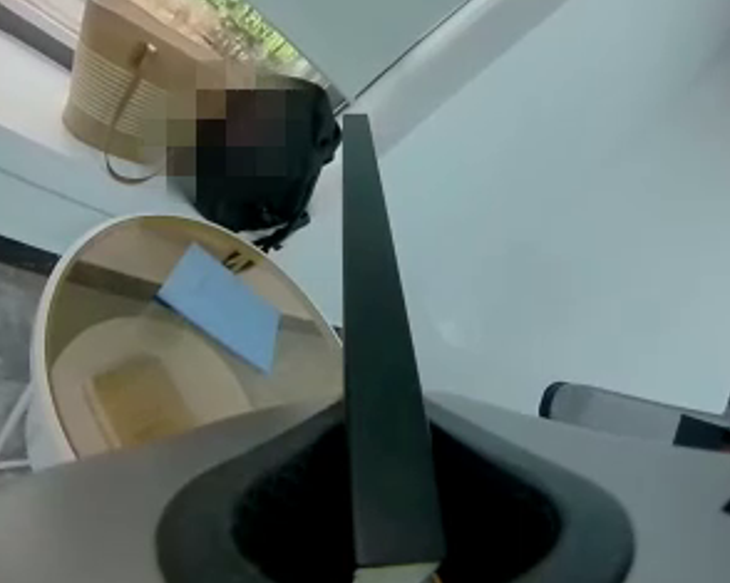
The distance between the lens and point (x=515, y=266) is 1790 mm.
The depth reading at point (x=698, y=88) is 1350 mm.
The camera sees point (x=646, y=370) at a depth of 1432 mm.
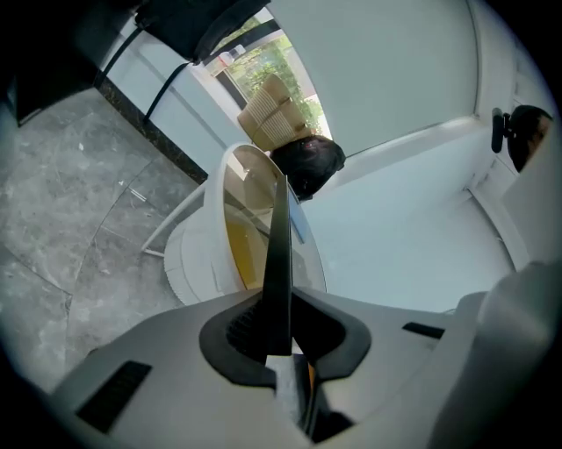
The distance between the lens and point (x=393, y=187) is 790 mm.
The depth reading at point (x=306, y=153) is 590 mm.
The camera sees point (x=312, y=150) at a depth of 588 mm.
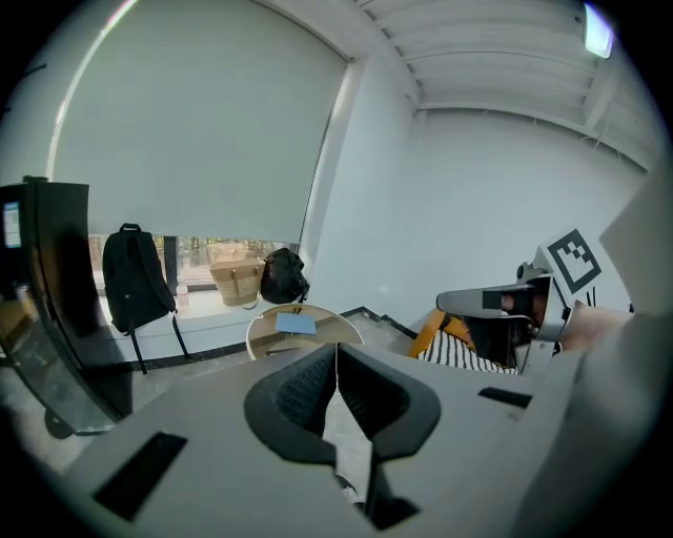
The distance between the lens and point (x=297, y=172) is 1121 mm.
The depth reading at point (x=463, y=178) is 1352 mm.
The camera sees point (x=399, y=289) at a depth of 1897 mm.
